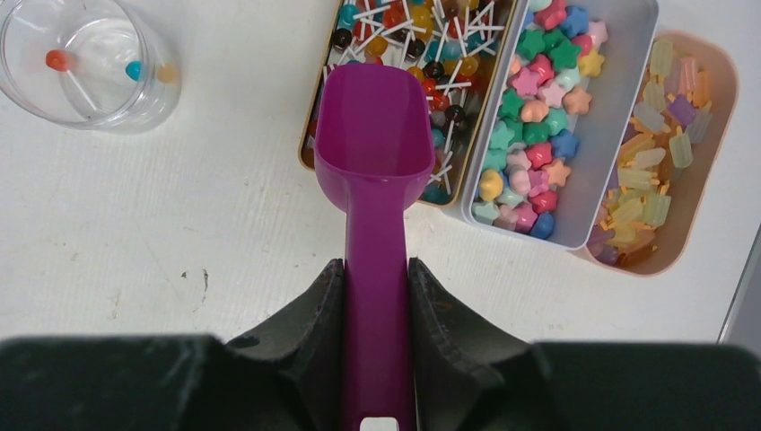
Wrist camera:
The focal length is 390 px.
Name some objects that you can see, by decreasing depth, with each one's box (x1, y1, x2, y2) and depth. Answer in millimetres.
miniature popsicle: [642, 192, 671, 227]; 325 mm
brown plastic container: [573, 31, 739, 277]; 324 mm
miniature popsicle: [669, 130, 693, 169]; 321 mm
miniature popsicle: [685, 101, 713, 144]; 320 mm
miniature popsicle: [605, 224, 636, 249]; 320 mm
colorful star bead: [542, 159, 572, 187]; 318 mm
miniature popsicle: [611, 199, 643, 225]; 318 mm
miniature popsicle: [618, 168, 653, 190]; 315 mm
miniature popsicle: [633, 148, 666, 170]; 313 mm
miniature popsicle: [617, 134, 655, 163]; 311 mm
colorful star bead: [578, 48, 606, 77]; 311 mm
miniature popsicle: [634, 102, 666, 133]; 308 mm
miniature popsicle: [643, 81, 667, 112]; 308 mm
miniature popsicle: [650, 40, 674, 78]; 298 mm
colorful star bead: [548, 40, 582, 72]; 296 mm
gray plastic container: [448, 0, 659, 250]; 288 mm
clear glass cup: [0, 0, 180, 133]; 272 mm

